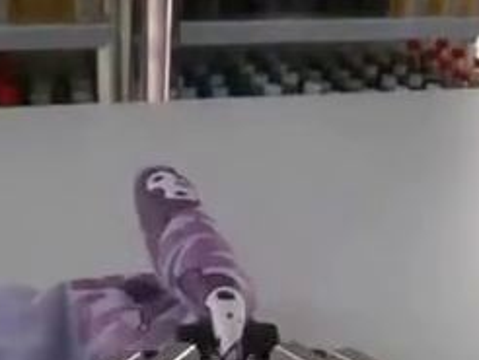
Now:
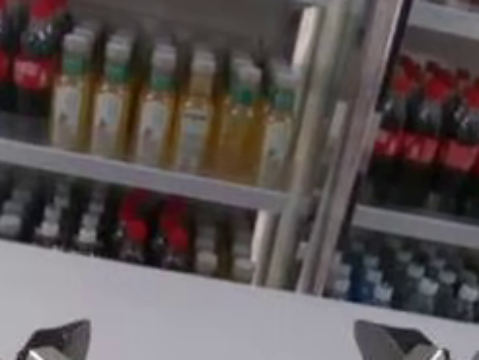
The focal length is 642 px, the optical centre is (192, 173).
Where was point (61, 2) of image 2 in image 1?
out of view
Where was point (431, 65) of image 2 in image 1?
out of view
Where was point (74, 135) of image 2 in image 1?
out of view
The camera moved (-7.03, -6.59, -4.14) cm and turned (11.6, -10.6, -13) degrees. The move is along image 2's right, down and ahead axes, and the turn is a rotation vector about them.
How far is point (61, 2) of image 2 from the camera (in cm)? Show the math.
Same point in image 1: out of view, so can't triangulate
Depth by eye ~ 117.5 cm
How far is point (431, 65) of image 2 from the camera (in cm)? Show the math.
Same point in image 1: out of view, so can't triangulate
Depth by eye ~ 135.1 cm
